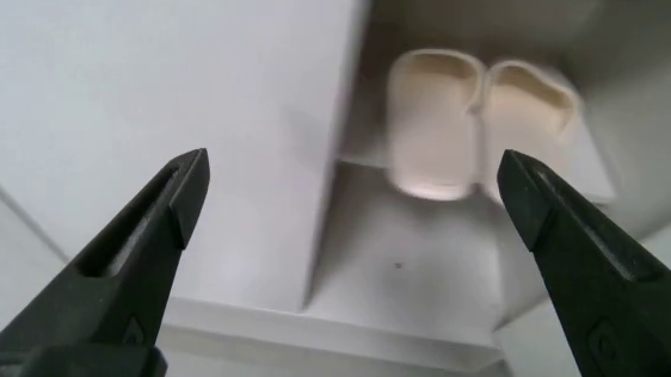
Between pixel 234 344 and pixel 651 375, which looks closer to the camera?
pixel 651 375

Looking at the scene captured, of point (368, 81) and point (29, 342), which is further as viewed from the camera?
point (368, 81)

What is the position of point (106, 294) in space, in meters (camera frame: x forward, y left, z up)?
(0.071, 0.042, -0.019)

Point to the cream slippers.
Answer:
(474,123)

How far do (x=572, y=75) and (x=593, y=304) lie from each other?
0.410 metres

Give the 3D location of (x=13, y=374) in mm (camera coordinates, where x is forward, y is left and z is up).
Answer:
(60, 50, -29)

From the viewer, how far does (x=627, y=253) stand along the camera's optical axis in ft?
0.266

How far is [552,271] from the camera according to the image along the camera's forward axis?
0.100m

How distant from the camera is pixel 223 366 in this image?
1.384 ft

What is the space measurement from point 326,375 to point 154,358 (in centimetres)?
40.0

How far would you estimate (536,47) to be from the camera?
439 mm

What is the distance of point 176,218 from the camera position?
0.100 metres

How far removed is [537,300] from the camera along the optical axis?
0.405 metres

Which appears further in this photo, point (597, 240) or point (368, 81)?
point (368, 81)

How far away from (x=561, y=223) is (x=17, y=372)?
112mm

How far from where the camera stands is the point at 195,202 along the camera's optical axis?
11.4cm

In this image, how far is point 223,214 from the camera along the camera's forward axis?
1.015 ft

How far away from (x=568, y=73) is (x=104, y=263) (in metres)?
0.474
